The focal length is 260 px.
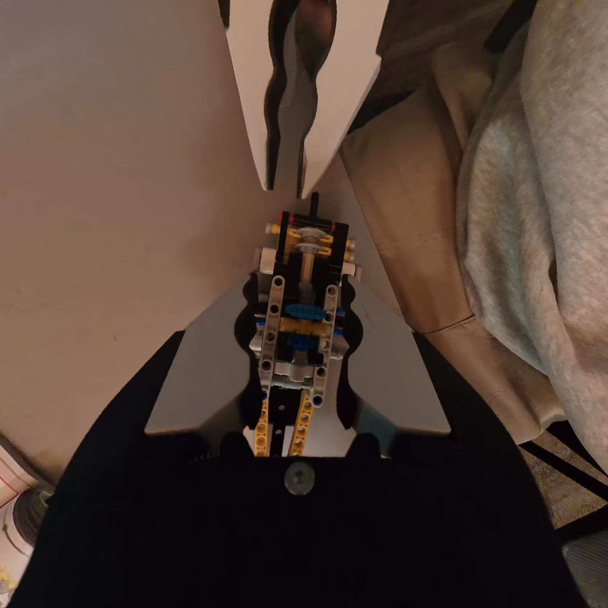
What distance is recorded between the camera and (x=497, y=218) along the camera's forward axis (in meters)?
0.189

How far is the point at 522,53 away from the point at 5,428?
44.9cm

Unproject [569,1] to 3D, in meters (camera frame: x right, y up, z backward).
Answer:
(0.115, 0.131, -0.111)

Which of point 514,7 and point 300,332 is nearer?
point 300,332

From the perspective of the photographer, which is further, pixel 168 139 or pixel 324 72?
pixel 168 139

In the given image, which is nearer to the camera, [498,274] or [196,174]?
[196,174]

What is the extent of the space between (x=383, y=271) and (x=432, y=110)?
0.588 feet

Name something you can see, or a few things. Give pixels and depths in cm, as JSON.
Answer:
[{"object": "short black axle", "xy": [314, 204], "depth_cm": 16.1}, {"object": "beige table", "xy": [115, 197], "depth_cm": 16.6}, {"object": "lego model", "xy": [301, 329], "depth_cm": 13.6}]

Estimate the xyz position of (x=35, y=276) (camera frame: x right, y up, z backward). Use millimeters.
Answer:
(-172, 18, -163)

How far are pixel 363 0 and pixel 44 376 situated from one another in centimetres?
26.2

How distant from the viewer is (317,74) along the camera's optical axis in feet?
0.355

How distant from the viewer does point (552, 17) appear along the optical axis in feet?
0.383

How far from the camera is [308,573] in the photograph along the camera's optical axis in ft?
0.129

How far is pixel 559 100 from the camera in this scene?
11.9 cm

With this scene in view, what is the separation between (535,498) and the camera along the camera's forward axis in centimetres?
5.1

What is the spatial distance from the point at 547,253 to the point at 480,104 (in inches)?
5.99

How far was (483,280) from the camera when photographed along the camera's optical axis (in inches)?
7.96

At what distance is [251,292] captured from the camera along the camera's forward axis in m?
0.120
